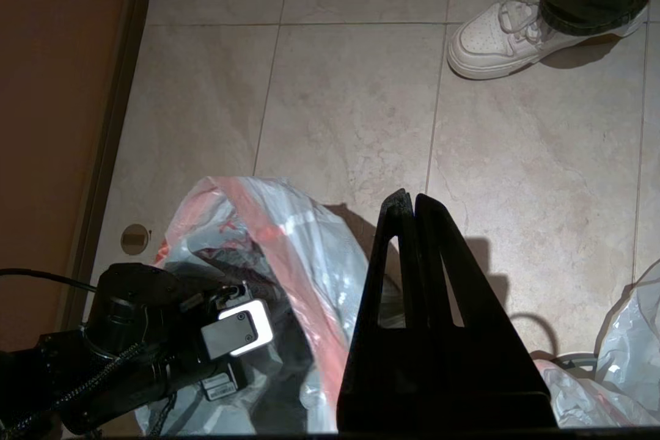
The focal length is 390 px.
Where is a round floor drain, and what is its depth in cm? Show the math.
Pixel: (134, 239)
Edge pixels: (128, 254), (141, 224)
Size in the image = √((141 − 128)² + (254 − 224)²) = 33 px
Real size ≈ 6.1 cm
Depth = focal length × real size ÷ size in the image = 390 × 6.1 ÷ 33 = 72.1 cm
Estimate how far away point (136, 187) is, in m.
0.743
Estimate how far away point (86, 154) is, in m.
0.719
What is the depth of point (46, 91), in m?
0.642
